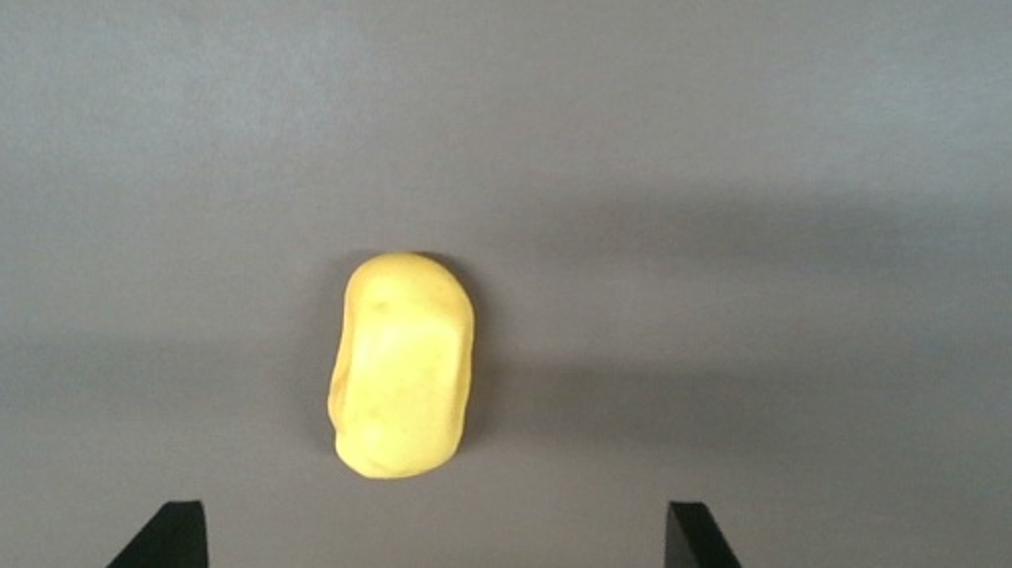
For my lab report, what is the width of the potato, in mm?
51mm
How big is the potato along its longest side, in mm?
84mm
